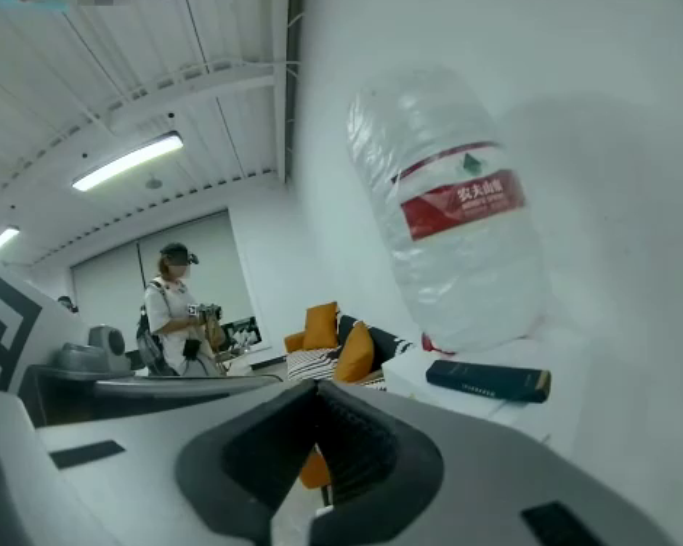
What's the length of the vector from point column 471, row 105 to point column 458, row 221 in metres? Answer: ~0.19 meters.
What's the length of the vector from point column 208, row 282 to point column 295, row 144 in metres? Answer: ~2.37 meters.
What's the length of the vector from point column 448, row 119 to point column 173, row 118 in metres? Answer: ~2.43 meters.
